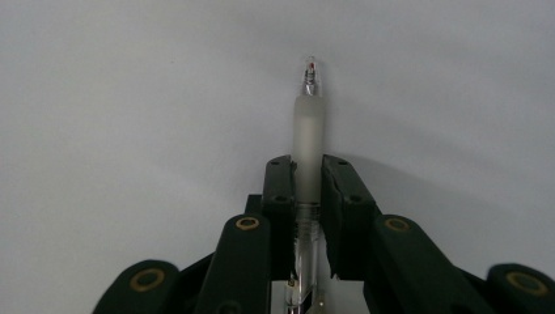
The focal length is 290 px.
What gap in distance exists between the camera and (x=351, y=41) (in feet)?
0.365

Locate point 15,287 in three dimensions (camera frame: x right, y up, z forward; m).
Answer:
(-0.109, -0.054, 0.118)

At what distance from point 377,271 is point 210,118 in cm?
8.2

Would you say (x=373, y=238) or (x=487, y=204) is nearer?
(x=373, y=238)

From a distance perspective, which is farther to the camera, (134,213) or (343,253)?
(134,213)

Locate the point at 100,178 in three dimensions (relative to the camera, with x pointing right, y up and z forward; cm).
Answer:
(-7.3, -0.9, 11.7)

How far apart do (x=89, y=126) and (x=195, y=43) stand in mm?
56

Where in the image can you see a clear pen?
(308,131)

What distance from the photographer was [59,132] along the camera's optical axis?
0.119 meters

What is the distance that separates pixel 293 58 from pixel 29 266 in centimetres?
13.9

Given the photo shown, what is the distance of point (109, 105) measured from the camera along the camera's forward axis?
0.387 feet

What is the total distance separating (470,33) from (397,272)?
0.102 meters

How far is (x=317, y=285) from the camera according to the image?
0.287ft

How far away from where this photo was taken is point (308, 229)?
86 millimetres

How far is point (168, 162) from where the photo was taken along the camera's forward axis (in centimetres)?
11.5

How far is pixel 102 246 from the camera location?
0.116 metres

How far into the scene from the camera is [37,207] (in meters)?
0.119
